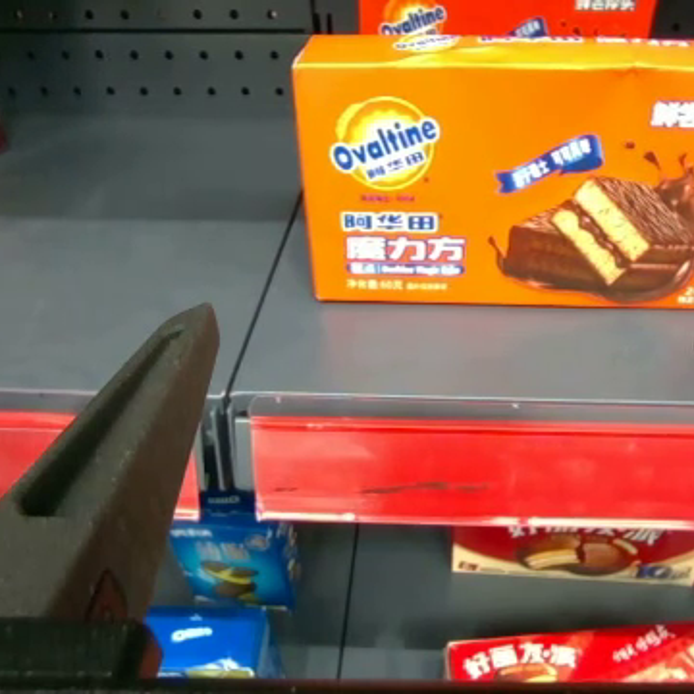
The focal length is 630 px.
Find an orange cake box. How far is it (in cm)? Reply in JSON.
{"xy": [533, 170], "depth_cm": 23.9}
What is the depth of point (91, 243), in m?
0.324
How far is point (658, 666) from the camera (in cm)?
45.9
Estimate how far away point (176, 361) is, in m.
0.101
